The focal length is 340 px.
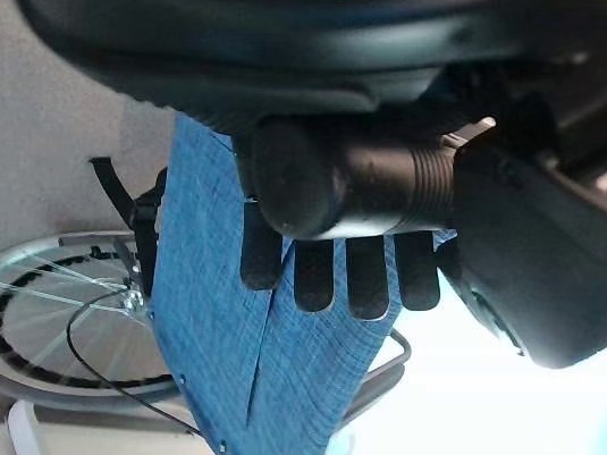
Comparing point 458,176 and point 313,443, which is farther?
point 313,443

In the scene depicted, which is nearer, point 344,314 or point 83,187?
point 344,314

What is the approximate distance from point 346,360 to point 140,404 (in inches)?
16.23

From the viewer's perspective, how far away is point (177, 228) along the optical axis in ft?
1.334

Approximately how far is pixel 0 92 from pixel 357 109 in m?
0.785

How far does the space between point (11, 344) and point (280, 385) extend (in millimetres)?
470

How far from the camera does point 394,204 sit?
2.86 inches

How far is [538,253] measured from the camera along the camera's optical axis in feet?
0.187

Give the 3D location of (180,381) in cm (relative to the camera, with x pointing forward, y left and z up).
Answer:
(49.4, 17.5, -22.2)

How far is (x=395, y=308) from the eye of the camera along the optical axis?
21.1 centimetres

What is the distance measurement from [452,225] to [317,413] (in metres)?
0.224

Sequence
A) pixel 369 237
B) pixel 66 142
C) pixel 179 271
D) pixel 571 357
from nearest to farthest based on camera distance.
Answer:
pixel 571 357, pixel 369 237, pixel 179 271, pixel 66 142

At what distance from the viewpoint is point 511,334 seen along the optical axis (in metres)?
0.071

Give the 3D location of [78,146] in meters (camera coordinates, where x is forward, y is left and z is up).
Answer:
(0.731, 0.440, 0.157)

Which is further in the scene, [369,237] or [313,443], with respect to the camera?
[313,443]

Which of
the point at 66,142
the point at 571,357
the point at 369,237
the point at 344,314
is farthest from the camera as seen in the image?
the point at 66,142

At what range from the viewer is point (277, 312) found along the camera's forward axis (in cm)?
28.9

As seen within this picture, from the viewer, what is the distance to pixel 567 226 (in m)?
0.051

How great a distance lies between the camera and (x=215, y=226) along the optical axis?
1.146 feet

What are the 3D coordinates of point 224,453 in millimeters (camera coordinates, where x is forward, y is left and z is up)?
(412, 97, -277)

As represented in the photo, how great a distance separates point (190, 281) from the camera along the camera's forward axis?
402mm

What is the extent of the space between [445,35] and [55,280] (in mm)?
787

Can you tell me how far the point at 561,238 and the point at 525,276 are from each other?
0.011m
